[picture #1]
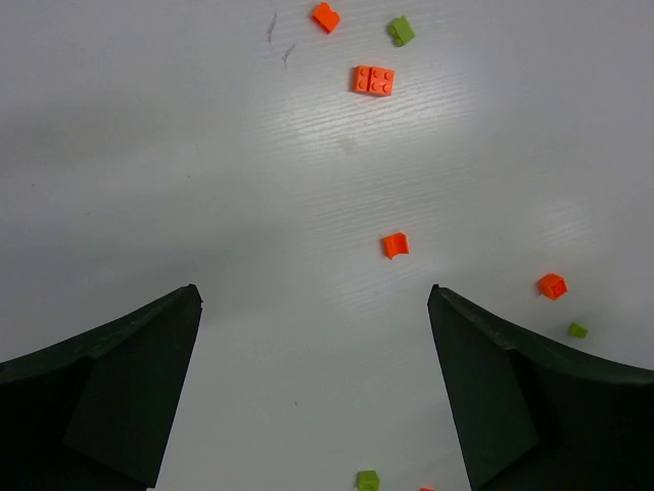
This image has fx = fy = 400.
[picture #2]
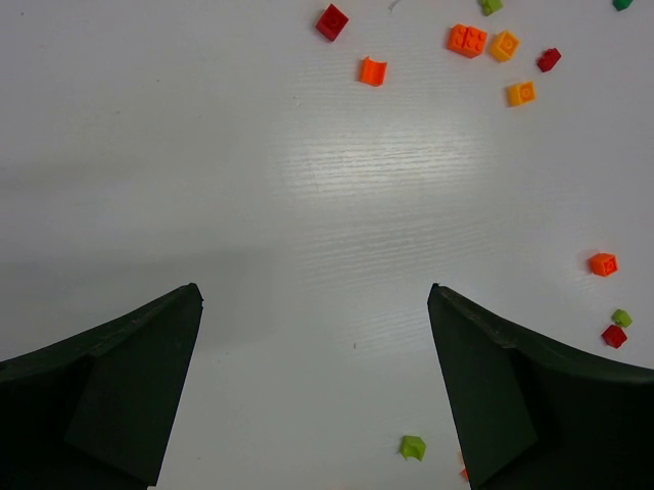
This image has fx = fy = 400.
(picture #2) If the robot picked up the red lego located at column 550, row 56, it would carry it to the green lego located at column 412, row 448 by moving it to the left in the frame.
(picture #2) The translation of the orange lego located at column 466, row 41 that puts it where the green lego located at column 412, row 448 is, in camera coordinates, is 3.0cm left, 32.9cm down and 4.9cm forward.
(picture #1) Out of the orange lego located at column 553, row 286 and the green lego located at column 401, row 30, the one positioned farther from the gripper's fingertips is the orange lego.
